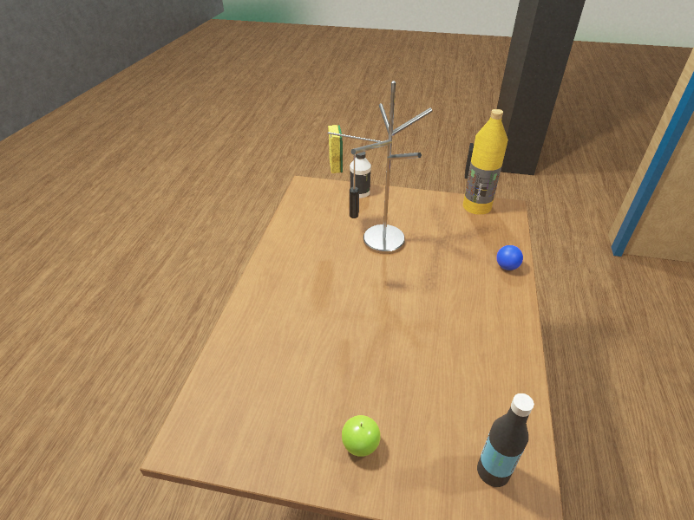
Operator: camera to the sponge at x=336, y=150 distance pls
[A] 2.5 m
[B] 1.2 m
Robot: [B] 1.2 m
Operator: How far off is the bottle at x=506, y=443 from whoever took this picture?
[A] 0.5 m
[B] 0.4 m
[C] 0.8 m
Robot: [C] 0.8 m
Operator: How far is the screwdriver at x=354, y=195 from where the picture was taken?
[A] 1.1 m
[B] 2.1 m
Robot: [A] 1.1 m
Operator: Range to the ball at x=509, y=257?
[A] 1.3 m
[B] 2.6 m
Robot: [A] 1.3 m
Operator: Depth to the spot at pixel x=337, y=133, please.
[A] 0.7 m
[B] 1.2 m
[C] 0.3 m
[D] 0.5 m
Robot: [B] 1.2 m
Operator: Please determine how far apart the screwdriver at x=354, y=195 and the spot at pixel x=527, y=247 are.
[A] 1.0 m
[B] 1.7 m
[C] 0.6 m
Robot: [C] 0.6 m
